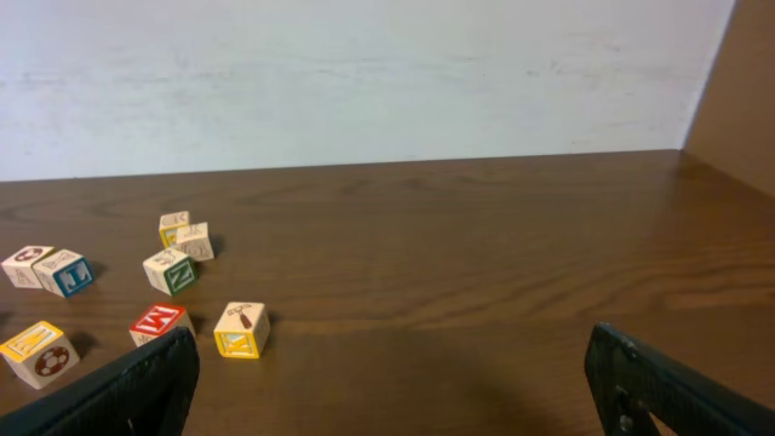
**Question:** Placing a thin print of this photo face down on a lightbox and looking down through the paper, which side would the yellow block seen at column 26, row 344 appear on: right or left?
A: right
B: left
**Answer:** A

**Question:** If the photo is cropped starting at the lower edge, would the blue-faced cube seen at column 63, row 270 be removed before the yellow block seen at column 26, row 344?
A: no
B: yes
**Answer:** A

